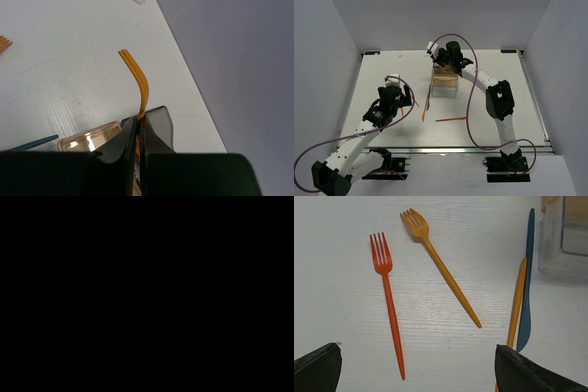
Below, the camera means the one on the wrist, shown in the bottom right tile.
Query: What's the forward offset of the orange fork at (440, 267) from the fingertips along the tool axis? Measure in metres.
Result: The orange fork at (440, 267): 0.187m.
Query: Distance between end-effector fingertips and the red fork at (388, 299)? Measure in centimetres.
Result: I estimate 19.5cm.
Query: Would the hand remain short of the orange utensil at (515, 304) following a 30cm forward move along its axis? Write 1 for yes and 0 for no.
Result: 0
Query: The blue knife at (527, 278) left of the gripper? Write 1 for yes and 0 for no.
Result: 0
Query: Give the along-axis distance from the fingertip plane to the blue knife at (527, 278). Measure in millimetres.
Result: Approx. 179mm.
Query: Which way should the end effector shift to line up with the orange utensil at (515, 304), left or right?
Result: Right!
